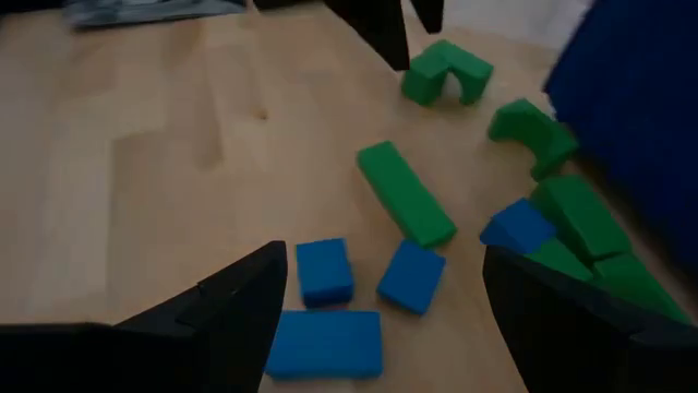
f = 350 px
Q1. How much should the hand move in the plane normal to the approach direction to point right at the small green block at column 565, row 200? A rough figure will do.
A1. Right by 13cm, down by 3cm.

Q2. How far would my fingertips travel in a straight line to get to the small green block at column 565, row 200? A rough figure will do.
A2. 18cm.

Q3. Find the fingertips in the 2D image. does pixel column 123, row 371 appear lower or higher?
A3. Lower.

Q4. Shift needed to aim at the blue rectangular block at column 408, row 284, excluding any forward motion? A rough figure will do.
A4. Right by 2cm, down by 6cm.

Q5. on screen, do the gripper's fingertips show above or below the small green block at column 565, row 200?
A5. Below.

